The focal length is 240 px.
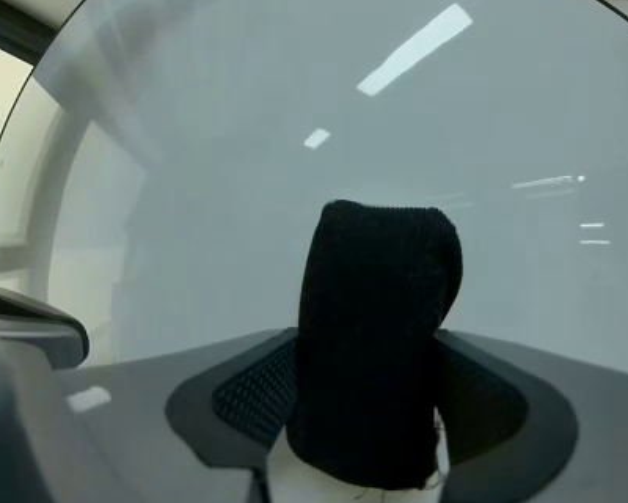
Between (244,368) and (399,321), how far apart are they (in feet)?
0.21

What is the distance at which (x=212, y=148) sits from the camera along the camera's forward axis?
14.6 cm

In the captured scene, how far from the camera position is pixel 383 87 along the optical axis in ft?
0.43

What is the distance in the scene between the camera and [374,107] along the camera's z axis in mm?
130

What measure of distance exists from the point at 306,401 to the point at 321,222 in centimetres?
8.1

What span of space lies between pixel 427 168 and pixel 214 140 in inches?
5.48

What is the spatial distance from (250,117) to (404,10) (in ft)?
0.55

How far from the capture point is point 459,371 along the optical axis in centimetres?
7.4

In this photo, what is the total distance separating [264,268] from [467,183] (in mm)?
129

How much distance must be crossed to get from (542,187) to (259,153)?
0.19m

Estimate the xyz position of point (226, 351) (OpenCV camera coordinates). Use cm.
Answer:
(-3.1, 3.5, 8.4)

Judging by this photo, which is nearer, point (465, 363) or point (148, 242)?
point (465, 363)

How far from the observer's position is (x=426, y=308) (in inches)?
3.75

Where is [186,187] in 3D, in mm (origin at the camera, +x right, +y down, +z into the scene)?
(-84, -38, 147)

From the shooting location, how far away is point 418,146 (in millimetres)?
124

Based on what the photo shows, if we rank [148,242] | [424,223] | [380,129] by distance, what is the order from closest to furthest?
[424,223] → [380,129] → [148,242]

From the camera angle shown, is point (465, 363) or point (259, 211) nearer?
point (465, 363)

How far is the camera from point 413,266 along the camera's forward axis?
0.10 metres

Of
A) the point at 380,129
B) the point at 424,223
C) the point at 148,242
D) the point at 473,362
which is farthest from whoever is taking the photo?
the point at 148,242

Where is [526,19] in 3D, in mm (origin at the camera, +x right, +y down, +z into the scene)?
(213, -238, 109)

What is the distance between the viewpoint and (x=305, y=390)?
101 mm

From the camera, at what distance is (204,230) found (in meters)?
0.14

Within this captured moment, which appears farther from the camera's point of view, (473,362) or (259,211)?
(259,211)
